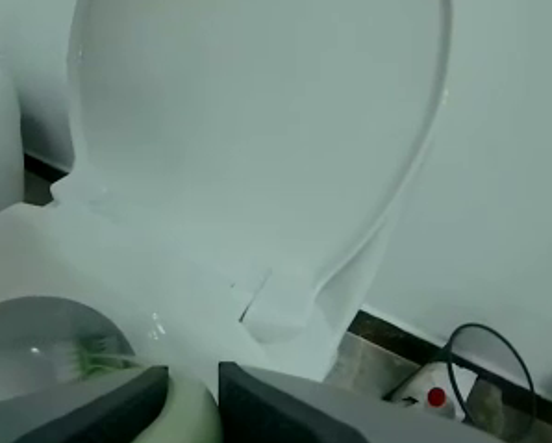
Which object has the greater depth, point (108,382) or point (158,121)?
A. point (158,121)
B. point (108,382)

A

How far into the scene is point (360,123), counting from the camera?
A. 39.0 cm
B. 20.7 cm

B

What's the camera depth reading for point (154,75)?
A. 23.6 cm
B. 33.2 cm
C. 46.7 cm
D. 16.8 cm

A

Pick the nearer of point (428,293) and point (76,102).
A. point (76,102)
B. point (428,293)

A

